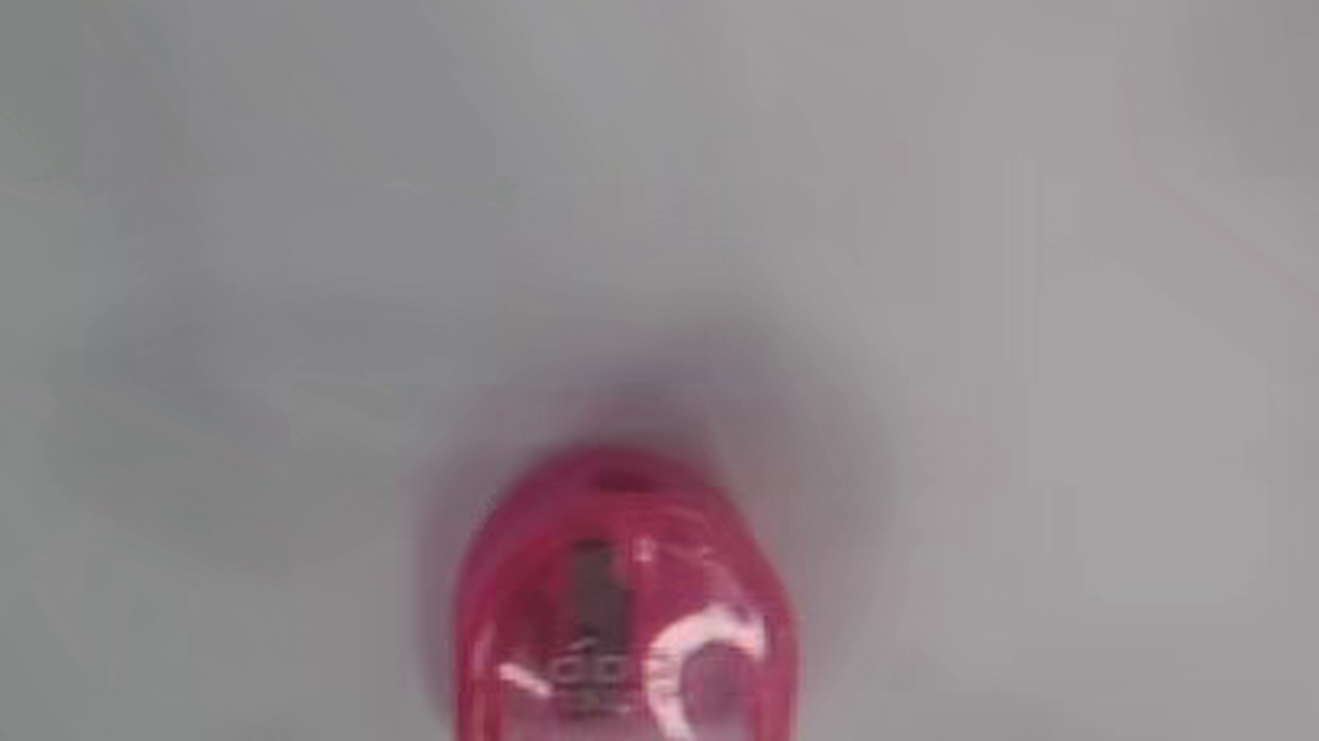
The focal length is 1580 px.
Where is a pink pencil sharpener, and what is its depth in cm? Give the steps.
Location: (620, 616)
Edge pixels: (456, 636), (794, 636)
Size in pixels = 794 - 456 = 338 px
True size: about 3.5 cm
Distance from the camera = focal length * true size / size in pixels = 1580 * 3.5 / 338 = 16.4 cm
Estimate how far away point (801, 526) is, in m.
0.181
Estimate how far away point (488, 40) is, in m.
0.157
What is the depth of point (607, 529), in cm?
16.1
